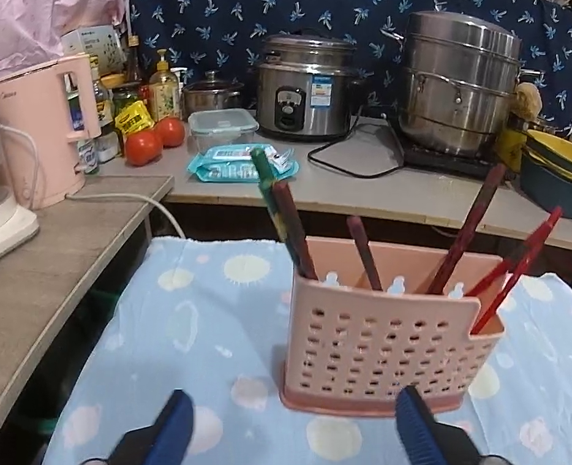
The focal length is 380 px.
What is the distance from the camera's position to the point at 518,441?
27.5cm

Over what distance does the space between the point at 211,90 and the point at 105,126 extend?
0.331 metres

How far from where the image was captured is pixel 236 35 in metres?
1.044

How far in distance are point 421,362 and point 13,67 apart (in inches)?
35.90

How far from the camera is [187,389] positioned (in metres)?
0.321

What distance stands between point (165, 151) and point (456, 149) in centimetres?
66.4

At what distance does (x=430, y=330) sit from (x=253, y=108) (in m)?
1.064

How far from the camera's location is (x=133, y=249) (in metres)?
0.568

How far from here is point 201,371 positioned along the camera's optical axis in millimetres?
341

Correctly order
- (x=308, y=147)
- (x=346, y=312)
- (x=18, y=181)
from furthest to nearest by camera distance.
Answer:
1. (x=308, y=147)
2. (x=18, y=181)
3. (x=346, y=312)

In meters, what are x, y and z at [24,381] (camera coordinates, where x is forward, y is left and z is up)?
(0.276, 0.254, -0.131)

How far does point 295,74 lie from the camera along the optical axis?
806 mm

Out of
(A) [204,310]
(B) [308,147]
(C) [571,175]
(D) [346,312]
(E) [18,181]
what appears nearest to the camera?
(D) [346,312]

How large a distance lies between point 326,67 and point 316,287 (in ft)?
2.336

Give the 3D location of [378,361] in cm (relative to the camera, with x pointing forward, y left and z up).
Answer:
(27.9, -7.3, -10.0)

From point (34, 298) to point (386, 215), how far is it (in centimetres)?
54.0

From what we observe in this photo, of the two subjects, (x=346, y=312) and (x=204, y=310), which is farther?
(x=204, y=310)

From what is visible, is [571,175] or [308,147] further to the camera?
[308,147]

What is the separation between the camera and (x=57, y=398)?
44.9cm

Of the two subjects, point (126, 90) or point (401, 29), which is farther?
point (401, 29)

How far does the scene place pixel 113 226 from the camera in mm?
495

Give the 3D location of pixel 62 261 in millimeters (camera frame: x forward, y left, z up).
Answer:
(424, 287, -27)

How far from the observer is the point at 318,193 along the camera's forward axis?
660 mm
